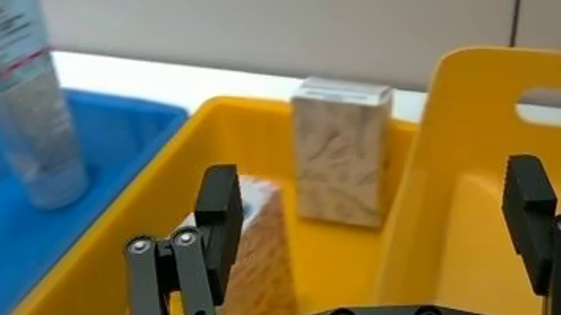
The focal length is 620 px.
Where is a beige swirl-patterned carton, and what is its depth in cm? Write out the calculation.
Location: (341, 118)
Opposite edges: (296, 150), (389, 155)
Apparent size = √((389 − 296)² + (155 − 150)²) = 93 px
Actual size ≈ 6.6 cm
Distance = focal length × actual size ÷ apparent size = 620 × 6.6 ÷ 93 = 44.0 cm
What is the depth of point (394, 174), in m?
0.45
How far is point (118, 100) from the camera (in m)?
0.49
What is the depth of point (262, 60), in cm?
66.9
